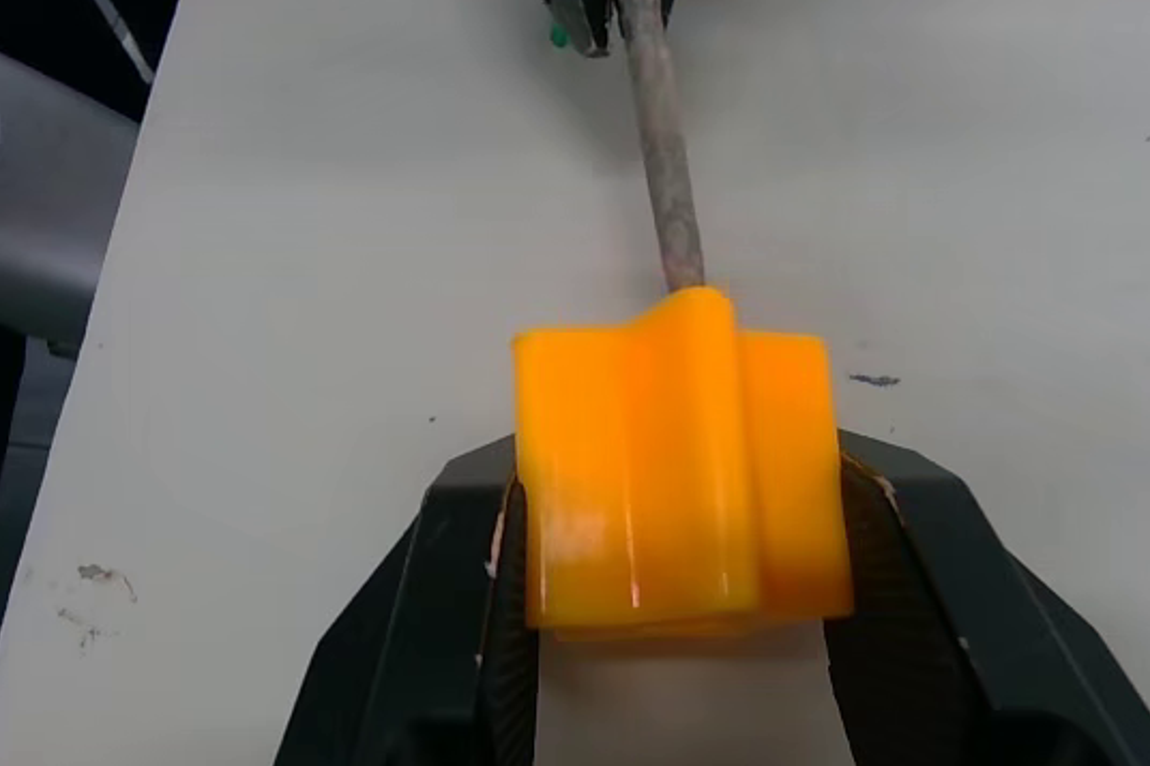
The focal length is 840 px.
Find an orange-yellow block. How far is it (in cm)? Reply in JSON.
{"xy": [674, 432], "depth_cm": 7.9}
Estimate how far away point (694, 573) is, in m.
0.075
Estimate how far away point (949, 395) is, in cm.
10.6
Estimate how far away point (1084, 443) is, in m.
0.104
